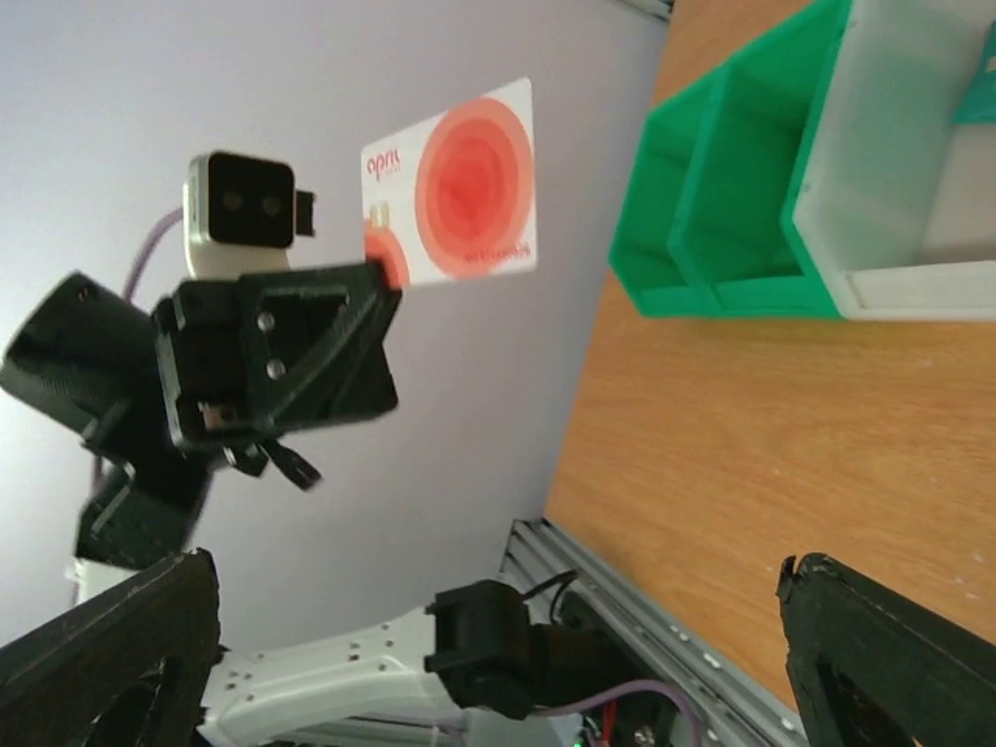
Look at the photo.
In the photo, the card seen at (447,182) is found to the left of the gripper.
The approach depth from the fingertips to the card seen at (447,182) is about 0.13 meters.
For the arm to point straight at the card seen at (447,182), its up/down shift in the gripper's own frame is 0.04 meters up.
